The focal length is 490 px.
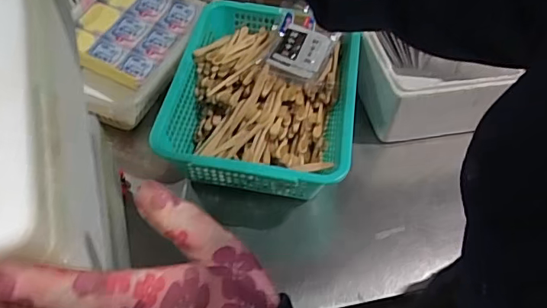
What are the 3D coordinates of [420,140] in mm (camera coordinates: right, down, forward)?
(245, -22, 820)

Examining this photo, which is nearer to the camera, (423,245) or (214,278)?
(214,278)

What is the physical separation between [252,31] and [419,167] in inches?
14.68

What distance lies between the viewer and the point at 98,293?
218 mm

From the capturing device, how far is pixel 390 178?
860mm

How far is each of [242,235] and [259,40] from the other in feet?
1.109

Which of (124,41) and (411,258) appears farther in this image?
(124,41)

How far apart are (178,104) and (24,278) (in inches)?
21.78

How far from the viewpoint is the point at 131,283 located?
0.229 m

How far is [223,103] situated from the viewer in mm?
757

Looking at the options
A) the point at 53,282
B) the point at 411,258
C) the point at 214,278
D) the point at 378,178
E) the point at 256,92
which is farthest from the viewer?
the point at 378,178

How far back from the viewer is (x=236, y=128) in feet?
2.443

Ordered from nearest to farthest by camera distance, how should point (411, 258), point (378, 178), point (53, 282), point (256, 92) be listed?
point (53, 282) < point (411, 258) < point (256, 92) < point (378, 178)

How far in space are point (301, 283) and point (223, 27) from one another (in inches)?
17.93

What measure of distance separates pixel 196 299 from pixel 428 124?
0.620 m

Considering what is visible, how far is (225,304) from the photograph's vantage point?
0.252 meters

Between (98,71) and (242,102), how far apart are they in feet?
0.781

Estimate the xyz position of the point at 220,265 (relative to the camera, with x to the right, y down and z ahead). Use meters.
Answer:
(-0.028, 0.060, 0.264)

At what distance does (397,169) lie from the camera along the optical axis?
0.852 meters

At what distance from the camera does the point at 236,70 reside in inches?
30.07

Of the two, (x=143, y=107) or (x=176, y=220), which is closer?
(x=176, y=220)

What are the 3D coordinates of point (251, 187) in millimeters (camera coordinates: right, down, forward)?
(-32, 49, 716)

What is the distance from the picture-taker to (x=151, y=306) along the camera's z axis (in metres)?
0.233
